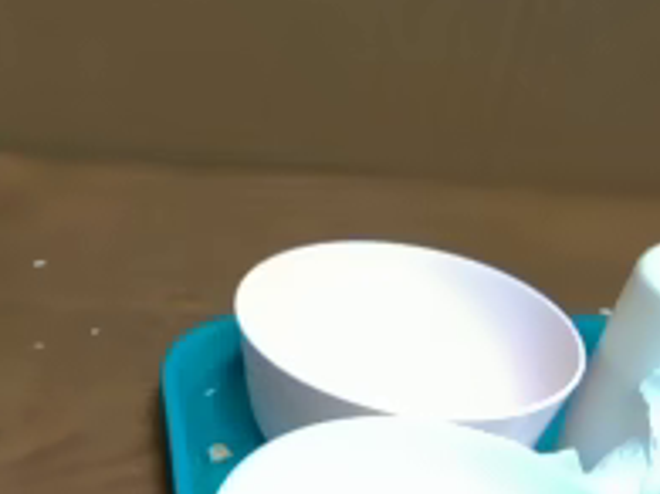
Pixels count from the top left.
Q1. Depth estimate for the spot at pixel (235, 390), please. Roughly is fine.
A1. The spot at pixel (235, 390) lies at roughly 16 inches from the camera.

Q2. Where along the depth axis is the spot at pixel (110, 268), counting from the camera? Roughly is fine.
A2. The spot at pixel (110, 268) sits 19 inches from the camera.

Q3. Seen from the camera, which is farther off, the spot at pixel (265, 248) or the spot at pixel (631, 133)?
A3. Depth comparison of the spot at pixel (265, 248) and the spot at pixel (631, 133): the farther is the spot at pixel (631, 133).

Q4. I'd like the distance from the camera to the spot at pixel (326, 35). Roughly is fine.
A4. The range from the camera to the spot at pixel (326, 35) is 23 inches.

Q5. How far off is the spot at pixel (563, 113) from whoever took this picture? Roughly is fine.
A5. The camera's distance to the spot at pixel (563, 113) comes out to 25 inches.

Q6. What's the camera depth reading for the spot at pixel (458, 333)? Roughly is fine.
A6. From where the picture was taken, the spot at pixel (458, 333) is about 17 inches away.

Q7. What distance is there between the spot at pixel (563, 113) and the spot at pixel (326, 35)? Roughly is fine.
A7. distance from the spot at pixel (563, 113) to the spot at pixel (326, 35) is roughly 5 inches

